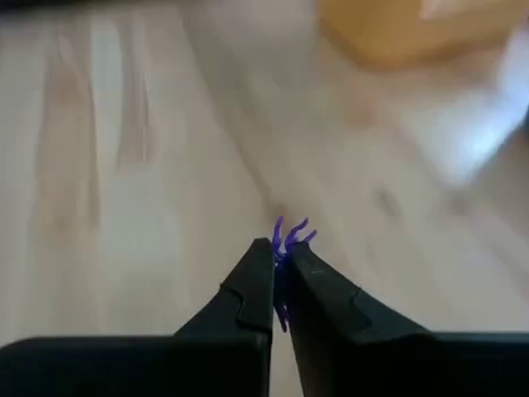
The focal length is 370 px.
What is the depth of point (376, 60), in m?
0.315
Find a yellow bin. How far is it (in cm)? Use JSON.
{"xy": [397, 33], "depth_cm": 29.3}
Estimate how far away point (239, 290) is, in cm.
7.3
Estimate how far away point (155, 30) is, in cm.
38.8
